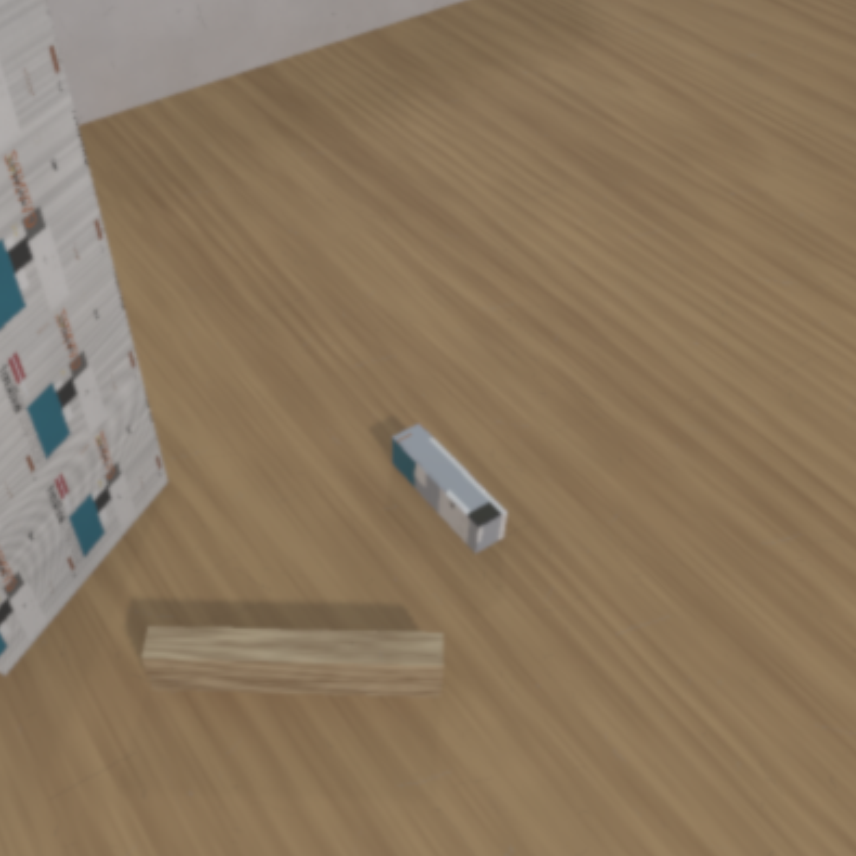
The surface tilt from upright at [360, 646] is 90°.
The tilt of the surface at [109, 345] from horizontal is 90°.
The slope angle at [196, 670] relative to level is 89°.
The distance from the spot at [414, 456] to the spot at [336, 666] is 10.0 cm.
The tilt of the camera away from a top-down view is 44°.
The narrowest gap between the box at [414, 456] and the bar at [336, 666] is 5.1 cm.
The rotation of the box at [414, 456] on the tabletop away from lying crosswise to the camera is 54°.
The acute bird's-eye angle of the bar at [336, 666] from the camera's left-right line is 1°.
